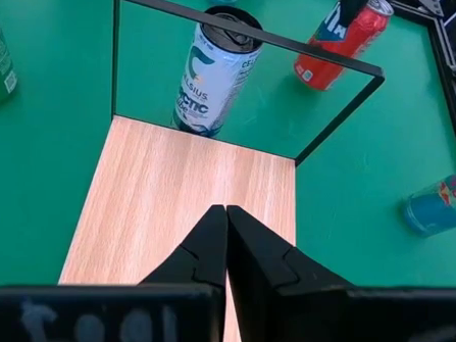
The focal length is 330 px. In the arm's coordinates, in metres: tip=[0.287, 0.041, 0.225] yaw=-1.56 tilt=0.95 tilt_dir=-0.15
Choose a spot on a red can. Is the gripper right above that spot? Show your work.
Red can: at (335, 41)
Spot straight below the gripper: (153, 316)
Error right in the picture ≈ 0.199 m
Error up in the picture ≈ 0.317 m
Picture right, in the arm's axes = (cos(yaw), sin(yaw)) = (cos(-1.56), sin(-1.56)) = (0.011, -1.000)
Picture up, in the arm's axes = (-sin(yaw), cos(yaw)) = (1.000, 0.011)
Move = error right · picture right + error up · picture up = 0.199 · (0.011, -1.000) + 0.317 · (1.000, 0.011) = (0.319, -0.196) m
Target = tip + move = (0.287, 0.041) + (0.319, -0.196) = (0.606, -0.155) m
Length of the move = √(0.319² + (-0.196)²) = 0.374 m
Lined up (within 0.02 m)? 0.374 ≥ 0.02, so no
